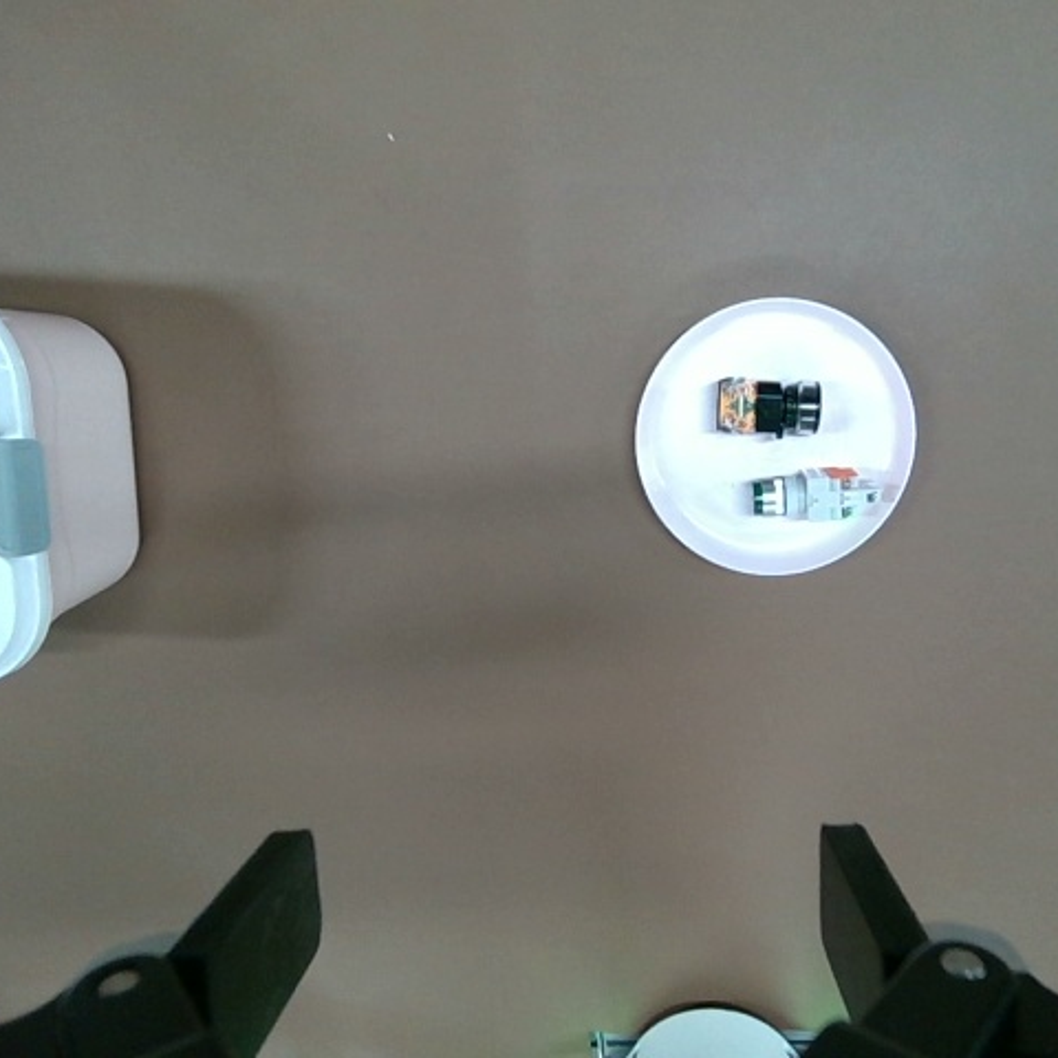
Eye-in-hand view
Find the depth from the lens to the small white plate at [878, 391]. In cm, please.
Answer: The camera is 56.4 cm from the small white plate at [878, 391].
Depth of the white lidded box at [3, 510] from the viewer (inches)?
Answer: It's roughly 18.1 in from the lens.
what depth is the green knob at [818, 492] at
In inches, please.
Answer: Maybe 21.8 in.
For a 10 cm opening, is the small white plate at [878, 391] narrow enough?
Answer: No.
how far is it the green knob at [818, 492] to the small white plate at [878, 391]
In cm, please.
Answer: Close to 8.0 cm.
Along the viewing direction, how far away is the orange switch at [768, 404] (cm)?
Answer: Maybe 54.6 cm.
